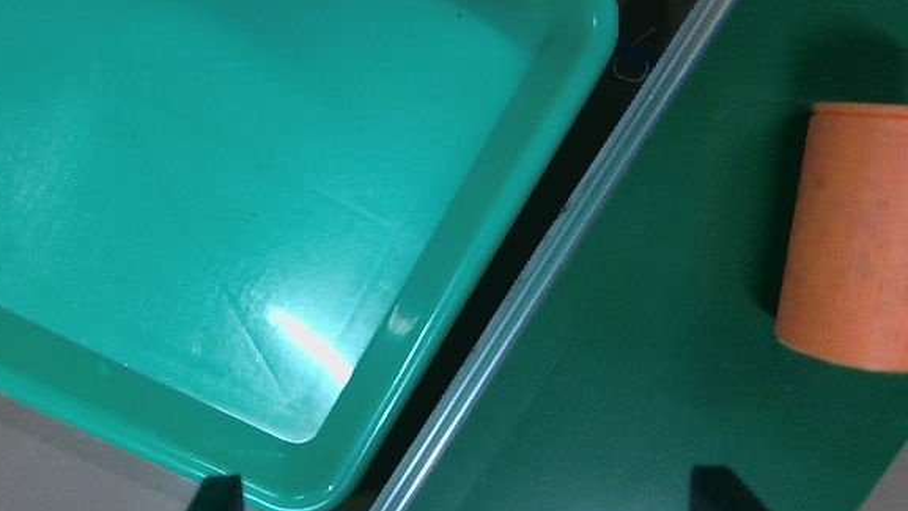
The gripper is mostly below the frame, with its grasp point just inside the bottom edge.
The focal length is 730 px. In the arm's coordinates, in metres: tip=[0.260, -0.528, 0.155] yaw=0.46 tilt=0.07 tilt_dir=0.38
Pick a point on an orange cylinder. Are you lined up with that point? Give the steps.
Orange cylinder: at (842, 305)
Where the gripper would land: (416, 331)
Error right in the picture ~ 0.129 m
Error up in the picture ~ 0.022 m
Picture right, in the arm's axes = (cos(yaw), sin(yaw)) = (cos(0.46), sin(0.46)) = (0.896, 0.444)
Picture up, in the arm's axes = (-sin(yaw), cos(yaw)) = (-0.444, 0.896)
Move = error right * picture right + error up * picture up = 0.129 * (0.896, 0.444) + 0.022 * (-0.444, 0.896) = (0.106, 0.077) m
Target = tip + move = (0.260, -0.528) + (0.106, 0.077) = (0.366, -0.451) m
Distance to move = sqrt(0.106**2 + 0.077**2) = 0.131 m
Lined up (within 0.02 m)? 0.131 >= 0.02, so no
